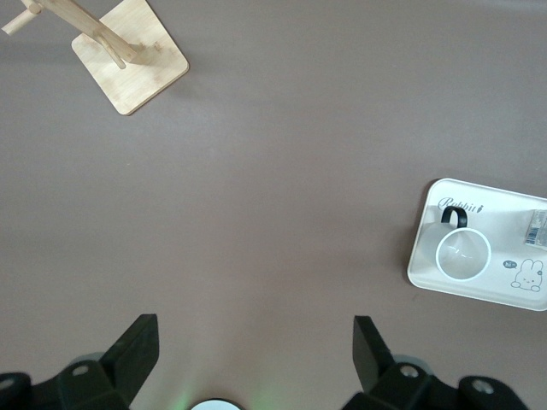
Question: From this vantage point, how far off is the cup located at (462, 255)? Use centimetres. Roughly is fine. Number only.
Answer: 62

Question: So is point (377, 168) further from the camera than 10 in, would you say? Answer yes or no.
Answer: Yes.

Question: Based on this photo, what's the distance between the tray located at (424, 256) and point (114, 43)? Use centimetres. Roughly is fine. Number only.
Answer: 67

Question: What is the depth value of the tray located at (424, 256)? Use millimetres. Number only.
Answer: 646

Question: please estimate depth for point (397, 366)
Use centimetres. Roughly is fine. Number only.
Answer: 11

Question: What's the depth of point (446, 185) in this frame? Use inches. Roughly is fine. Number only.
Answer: 25

